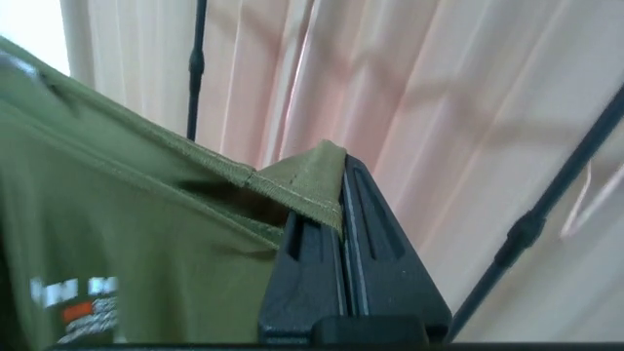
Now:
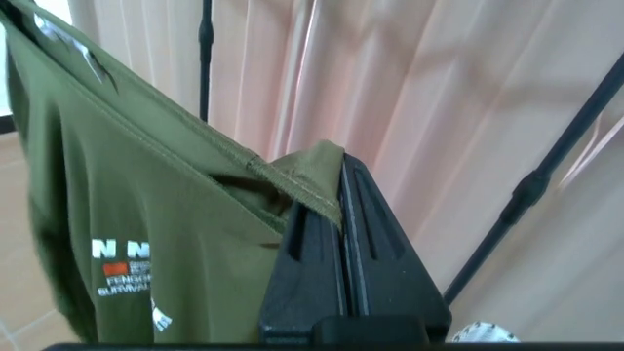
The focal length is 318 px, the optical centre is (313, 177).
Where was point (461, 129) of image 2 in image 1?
[452, 164]
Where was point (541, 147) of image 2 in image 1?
[533, 185]
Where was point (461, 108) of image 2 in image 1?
[452, 143]
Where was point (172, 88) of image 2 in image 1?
[161, 114]
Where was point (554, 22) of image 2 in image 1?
[541, 63]
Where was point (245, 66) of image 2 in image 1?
[235, 95]
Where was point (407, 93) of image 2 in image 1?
[397, 126]
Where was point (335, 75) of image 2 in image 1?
[326, 107]
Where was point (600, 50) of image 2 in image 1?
[587, 90]
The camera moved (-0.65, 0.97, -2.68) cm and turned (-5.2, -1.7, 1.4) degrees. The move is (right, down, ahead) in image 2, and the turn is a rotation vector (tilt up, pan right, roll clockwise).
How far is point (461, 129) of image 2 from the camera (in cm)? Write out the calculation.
Match in image 1: (452, 164)
Lens distortion: small
Without the rotation = (452, 164) rotated by (5.2, 1.7, -1.4) degrees = (464, 131)
Parallax in x = 464 - 461 = 3 px, too small to triangulate
Depth ≈ 73.9 cm
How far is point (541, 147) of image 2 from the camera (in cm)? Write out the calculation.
Match in image 1: (533, 185)
Lens distortion: small
Without the rotation = (533, 185) rotated by (5.2, 1.7, -1.4) degrees = (548, 150)
Parallax in x = 548 - 541 = 7 px, too small to triangulate
Depth ≈ 64.4 cm
